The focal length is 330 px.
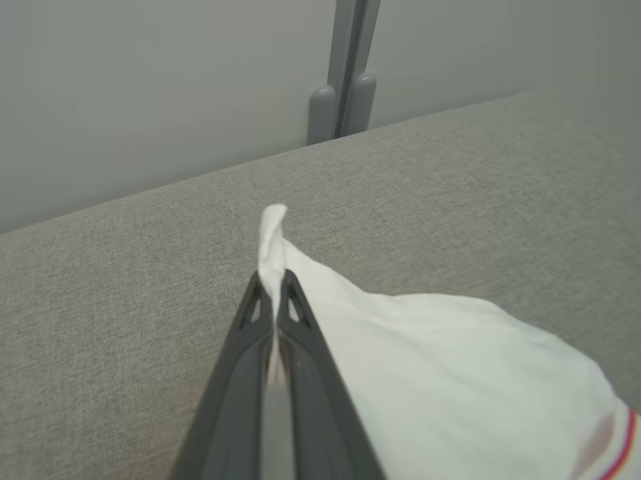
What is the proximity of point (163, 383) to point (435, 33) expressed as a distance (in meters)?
0.552

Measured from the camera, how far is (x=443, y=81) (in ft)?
1.854

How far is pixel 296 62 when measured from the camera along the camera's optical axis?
41.6 centimetres

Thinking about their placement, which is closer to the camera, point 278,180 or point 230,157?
point 278,180

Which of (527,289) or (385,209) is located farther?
(385,209)

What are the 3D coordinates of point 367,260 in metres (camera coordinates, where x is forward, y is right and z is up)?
(0.174, 0.023, -0.010)

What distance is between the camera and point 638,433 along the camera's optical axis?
0.427 feet

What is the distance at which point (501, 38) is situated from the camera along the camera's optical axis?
53.3 centimetres

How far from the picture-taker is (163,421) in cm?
12.3

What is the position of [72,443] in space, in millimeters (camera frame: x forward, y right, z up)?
(115, -95, -79)

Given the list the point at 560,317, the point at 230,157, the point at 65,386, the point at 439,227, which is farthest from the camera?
the point at 230,157

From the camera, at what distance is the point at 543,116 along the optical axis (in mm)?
279

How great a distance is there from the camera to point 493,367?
0.460ft

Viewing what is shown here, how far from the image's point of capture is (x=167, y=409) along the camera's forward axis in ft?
0.412

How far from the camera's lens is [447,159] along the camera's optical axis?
0.232 metres

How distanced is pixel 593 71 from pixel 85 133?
897 mm

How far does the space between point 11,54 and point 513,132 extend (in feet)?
1.479

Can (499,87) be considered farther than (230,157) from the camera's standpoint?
Yes

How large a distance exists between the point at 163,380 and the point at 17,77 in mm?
364

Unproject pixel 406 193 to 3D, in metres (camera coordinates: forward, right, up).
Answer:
(0.208, 0.051, 0.029)

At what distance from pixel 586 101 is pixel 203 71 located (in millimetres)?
383

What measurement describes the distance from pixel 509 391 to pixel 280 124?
43.9 cm

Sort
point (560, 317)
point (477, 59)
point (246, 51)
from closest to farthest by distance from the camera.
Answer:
point (560, 317) → point (246, 51) → point (477, 59)
